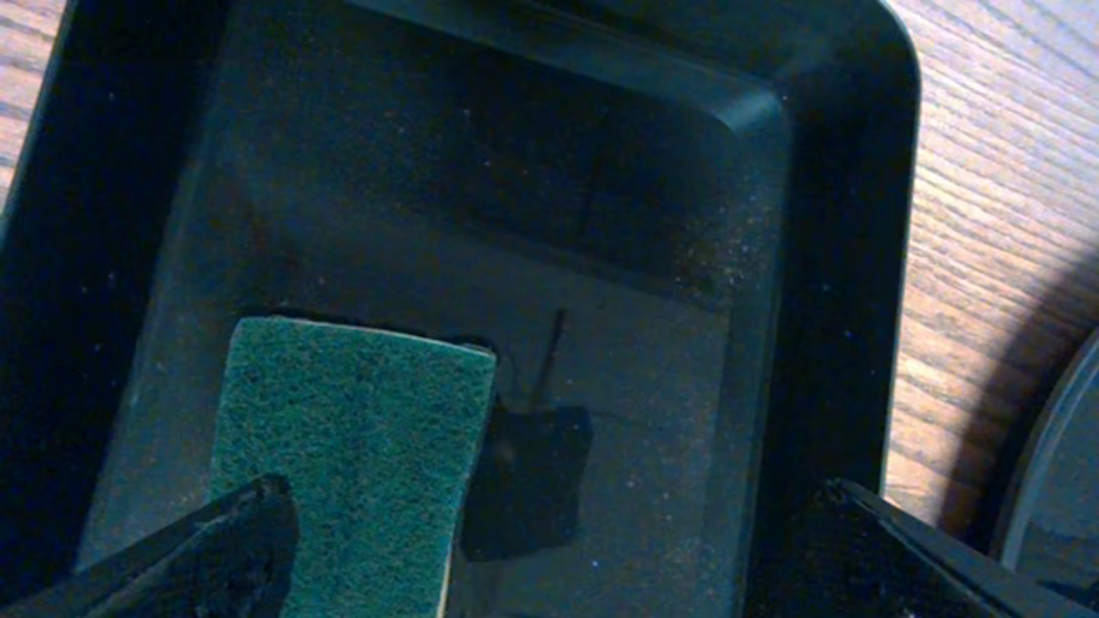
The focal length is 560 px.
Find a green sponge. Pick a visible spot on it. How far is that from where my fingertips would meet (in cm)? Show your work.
Where the fingertips would meet: at (548, 508), depth ≈ 9.5 cm
Green sponge: at (352, 412), depth ≈ 12.2 cm
Ahead = object depth - fingertip depth = 12.2 - 9.5 = 2.7 cm
Right of the fingertips ≈ -4.3 cm
Down from the fingertips ≈ -1.1 cm
Straight-line distance = √(ahead² + right² + down²) = √(2.7² + (-4.3)² + (-1.1)²) = 5.2 cm
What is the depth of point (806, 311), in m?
0.169
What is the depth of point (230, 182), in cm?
14.2
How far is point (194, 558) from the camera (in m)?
0.068
